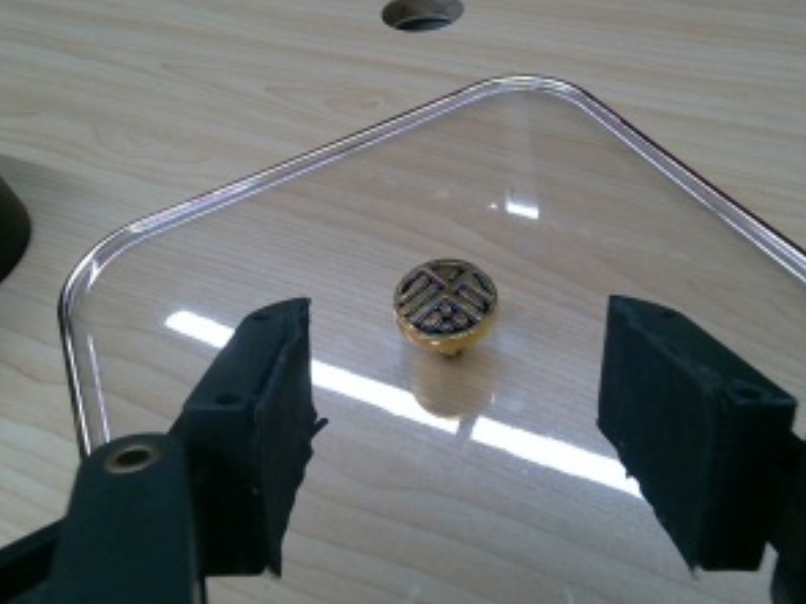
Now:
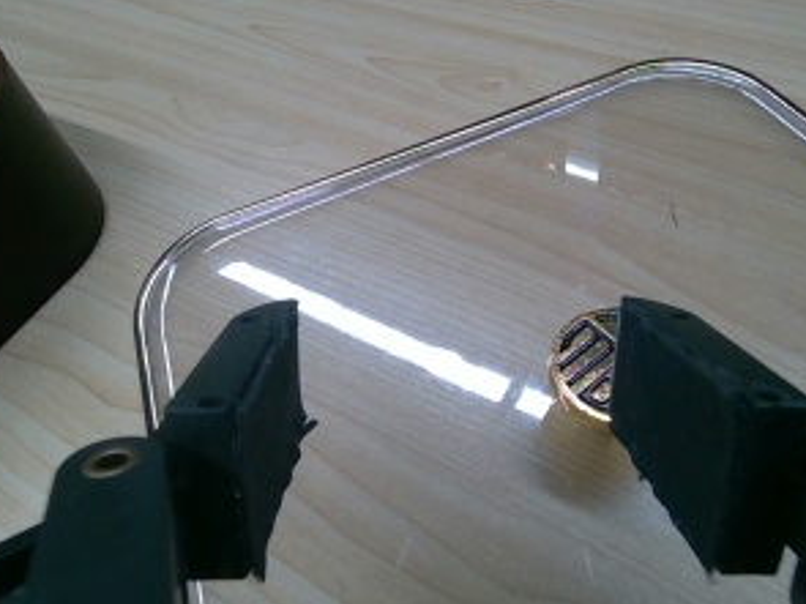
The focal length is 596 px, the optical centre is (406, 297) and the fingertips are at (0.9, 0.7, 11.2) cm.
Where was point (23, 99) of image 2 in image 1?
out of view
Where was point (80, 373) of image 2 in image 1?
[11, 359]
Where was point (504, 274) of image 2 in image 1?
[374, 251]
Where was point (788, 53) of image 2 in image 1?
[606, 68]
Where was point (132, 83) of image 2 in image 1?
[53, 118]
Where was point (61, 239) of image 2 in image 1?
out of view
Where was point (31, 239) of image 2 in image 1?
out of view
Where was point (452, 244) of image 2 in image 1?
[332, 231]
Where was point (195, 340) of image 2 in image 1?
[114, 323]
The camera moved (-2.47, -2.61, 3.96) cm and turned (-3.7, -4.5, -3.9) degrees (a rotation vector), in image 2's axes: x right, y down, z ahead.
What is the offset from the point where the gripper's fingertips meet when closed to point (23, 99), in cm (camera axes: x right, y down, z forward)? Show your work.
Match in image 1: out of view, so can't triangulate
Depth by eye ~ 19.5 cm
Right of the camera ~ -12.7 cm
Down from the camera ~ -6.5 cm
From the fingertips = (right, down, depth) - fingertips = (-12.7, -6.5, 19.5) - (0.9, 0.7, 11.2) = (-13.6, -7.2, 8.3) cm
Would the fingertips close on that exact spot? no
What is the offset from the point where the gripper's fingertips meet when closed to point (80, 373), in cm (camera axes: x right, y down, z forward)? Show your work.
Match in image 1: (11, 359)
Lens distortion: small
Corrected for the turn = (11, 359) rotated by (3.7, 4.5, 3.9) degrees = (74, 294)
Shift in y = 294 - 373 = -79 px
Pixels from centre = 294 - 297 = -3 px
Depth = (focal length * move down - pixels from centre * move ahead) / shift = (596 * (-2.61) - (-3) * 3.96) / (-79) = (-1555.56 - (-11.88)) / (-79) = -1543.68 / (-79) = 19.5 cm
Right of the camera = (x - centre x) * depth / focal length = (80 - 406) * 19.5 / 596 = -10.7 cm
Down from the camera = (y - centre y) * depth / focal length = (373 - 297) * 19.5 / 596 = 2.5 cm
From the fingertips = (right, down, depth) - fingertips = (-10.7, 2.5, 19.5) - (0.9, 0.7, 11.2) = (-11.6, 1.8, 8.3) cm
Would the fingertips close on that exact spot? no
